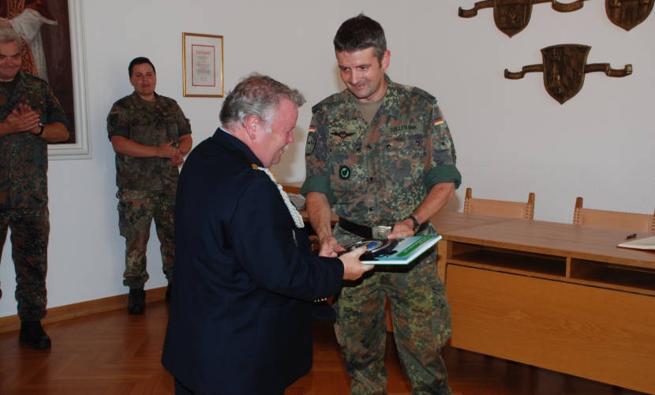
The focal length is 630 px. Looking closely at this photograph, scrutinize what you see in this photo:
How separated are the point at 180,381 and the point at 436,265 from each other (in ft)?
3.87

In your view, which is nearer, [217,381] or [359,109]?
[217,381]

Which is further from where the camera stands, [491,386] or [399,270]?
[491,386]

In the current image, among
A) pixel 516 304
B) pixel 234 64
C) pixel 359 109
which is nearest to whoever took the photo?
pixel 359 109

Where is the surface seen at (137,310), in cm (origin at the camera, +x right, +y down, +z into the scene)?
(-152, 90, 505)

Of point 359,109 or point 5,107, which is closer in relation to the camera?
point 359,109

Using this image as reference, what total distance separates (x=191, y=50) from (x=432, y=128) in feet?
11.1

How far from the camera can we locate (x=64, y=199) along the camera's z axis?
4.85 meters

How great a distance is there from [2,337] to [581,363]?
3.79 meters

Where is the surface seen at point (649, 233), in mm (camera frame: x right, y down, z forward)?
(1868, 208, 3666)

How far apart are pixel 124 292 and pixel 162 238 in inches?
23.0

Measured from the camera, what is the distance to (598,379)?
10.3 ft

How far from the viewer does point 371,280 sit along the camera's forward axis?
8.55 ft

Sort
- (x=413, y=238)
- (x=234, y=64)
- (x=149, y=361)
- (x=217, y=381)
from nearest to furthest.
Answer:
(x=217, y=381) < (x=413, y=238) < (x=149, y=361) < (x=234, y=64)

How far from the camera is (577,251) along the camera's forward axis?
314 centimetres

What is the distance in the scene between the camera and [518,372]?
3854mm

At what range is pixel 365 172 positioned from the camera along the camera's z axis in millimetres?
2660

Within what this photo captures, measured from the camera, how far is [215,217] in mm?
1736

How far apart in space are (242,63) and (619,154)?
3.28 meters

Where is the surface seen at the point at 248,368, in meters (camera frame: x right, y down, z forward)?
(-0.23, 0.49, 1.83)

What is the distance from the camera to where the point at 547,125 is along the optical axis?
5.26 m

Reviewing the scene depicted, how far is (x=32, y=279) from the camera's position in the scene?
13.6 ft

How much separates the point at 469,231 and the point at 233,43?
3.03 meters
